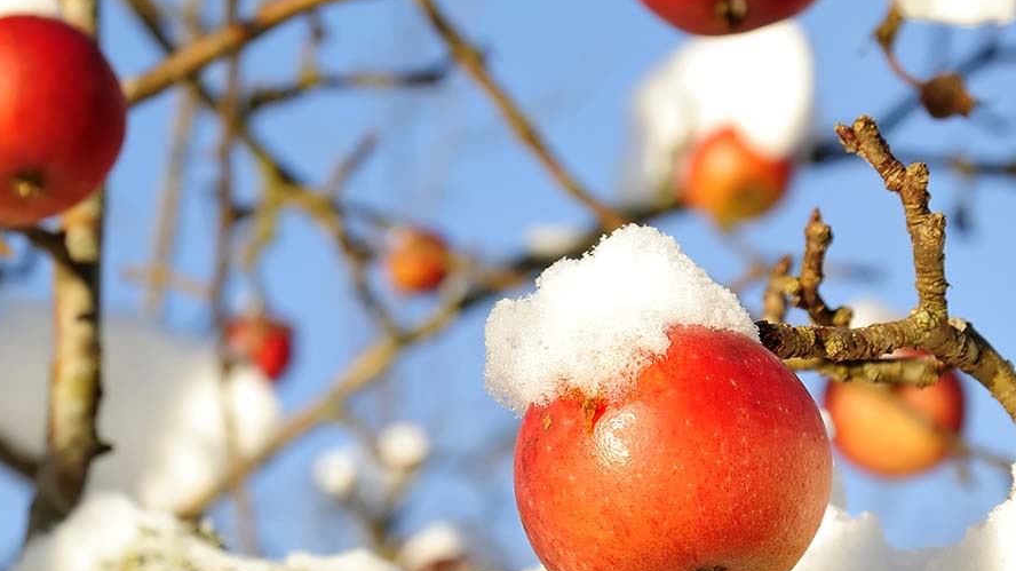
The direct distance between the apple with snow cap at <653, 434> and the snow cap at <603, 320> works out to 3 cm.
